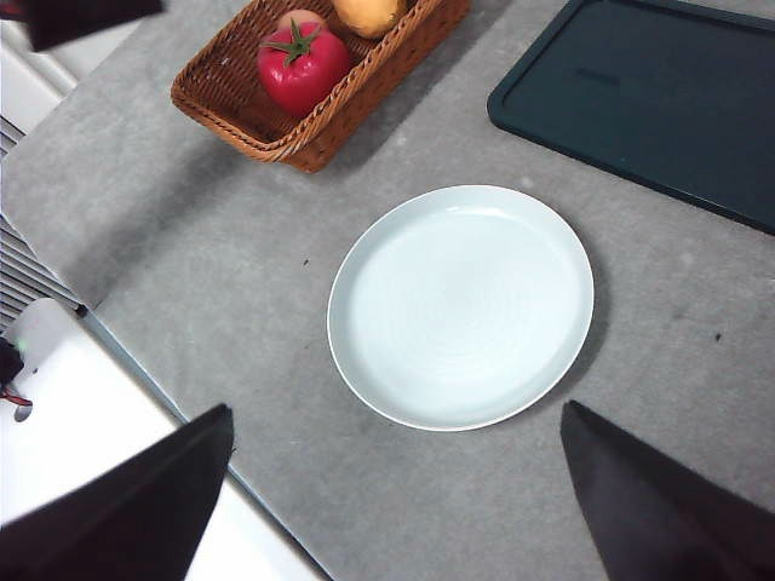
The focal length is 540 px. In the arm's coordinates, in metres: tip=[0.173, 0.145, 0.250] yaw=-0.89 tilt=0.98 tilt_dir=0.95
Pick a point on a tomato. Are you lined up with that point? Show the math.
Tomato: pixel (300, 63)
Going straight down, the gripper lands at: (541, 548)
Offset right in the picture ≈ -0.146 m
Offset up in the picture ≈ 0.378 m
Picture right, in the arm's axes = (cos(yaw), sin(yaw)) = (cos(-0.89), sin(-0.89)) = (0.629, -0.777)
Picture up, in the arm's axes = (-sin(yaw), cos(yaw)) = (0.777, 0.629)
Move = offset right × picture right + offset up × picture up = -0.146 × (0.629, -0.777) + 0.378 × (0.777, 0.629) = (0.202, 0.351) m
Goal = tip + move = (0.173, 0.145) + (0.202, 0.351) = (0.375, 0.496) m
Distance to move = √(0.202² + 0.351²) = 0.405 m
Lined up (within 0.02 m)? 0.405 ≥ 0.02, so no
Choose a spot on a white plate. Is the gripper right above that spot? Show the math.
White plate: pixel (460, 306)
Going straight down, the gripper lands at: (541, 548)
Offset right in the picture ≈ -0.033 m
Offset up in the picture ≈ 0.153 m
Picture right, in the arm's axes = (cos(yaw), sin(yaw)) = (cos(-0.89), sin(-0.89)) = (0.629, -0.777)
Picture up, in the arm's axes = (-sin(yaw), cos(yaw)) = (0.777, 0.629)
Move = offset right × picture right + offset up × picture up = -0.033 × (0.629, -0.777) + 0.153 × (0.777, 0.629) = (0.098, 0.122) m
Goal = tip + move = (0.173, 0.145) + (0.098, 0.122) = (0.271, 0.267) m
Distance to move = √(0.098² + 0.122²) = 0.156 m
Lined up (within 0.02 m)? 0.156 ≥ 0.02, so no
